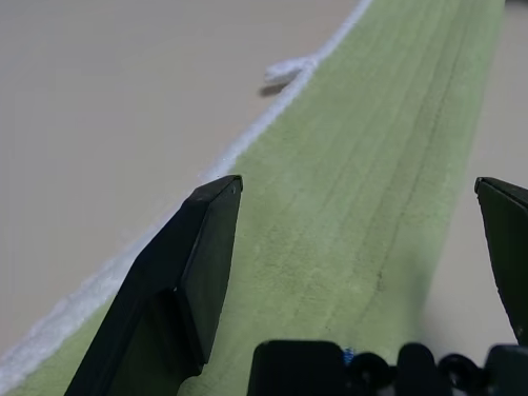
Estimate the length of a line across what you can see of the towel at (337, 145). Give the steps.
Real span ~ 12.3 cm
Edges: (255, 125), (463, 176)
Span in pixels = sqrt((463 - 255)**2 + (176 - 125)**2) = 214 px
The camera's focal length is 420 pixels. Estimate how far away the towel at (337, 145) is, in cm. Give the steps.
Distance from the camera = focal length * real span / span in pixels = 420 * 12.3 / 214 = 24.1 cm
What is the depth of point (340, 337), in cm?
15.5
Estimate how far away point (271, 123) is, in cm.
25.1
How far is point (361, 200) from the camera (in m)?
0.206
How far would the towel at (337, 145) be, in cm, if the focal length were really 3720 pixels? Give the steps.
Distance from the camera = focal length * real span / span in pixels = 3720 * 12.3 / 214 = 213.8 cm
